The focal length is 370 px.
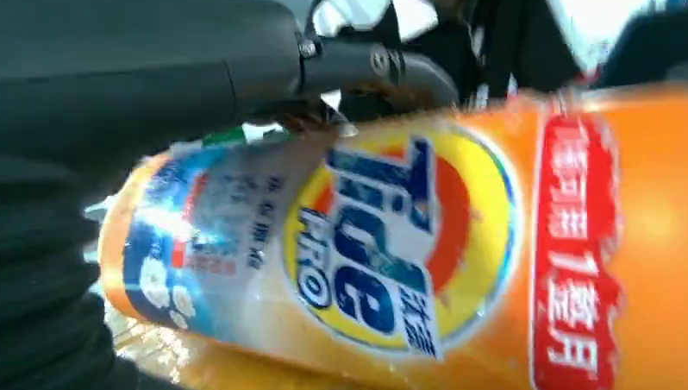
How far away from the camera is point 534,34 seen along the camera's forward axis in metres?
0.528

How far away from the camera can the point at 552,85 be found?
0.540m

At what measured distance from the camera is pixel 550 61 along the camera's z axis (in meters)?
0.532

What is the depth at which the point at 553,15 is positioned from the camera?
520 millimetres

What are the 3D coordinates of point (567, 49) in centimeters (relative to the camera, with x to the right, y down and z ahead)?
(32.6, -21.1, 52.6)

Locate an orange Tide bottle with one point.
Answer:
[429,248]

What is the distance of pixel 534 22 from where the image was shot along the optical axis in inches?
20.62

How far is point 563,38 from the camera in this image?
0.524 m

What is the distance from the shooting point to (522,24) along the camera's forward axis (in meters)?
0.527

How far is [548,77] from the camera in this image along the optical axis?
538 mm
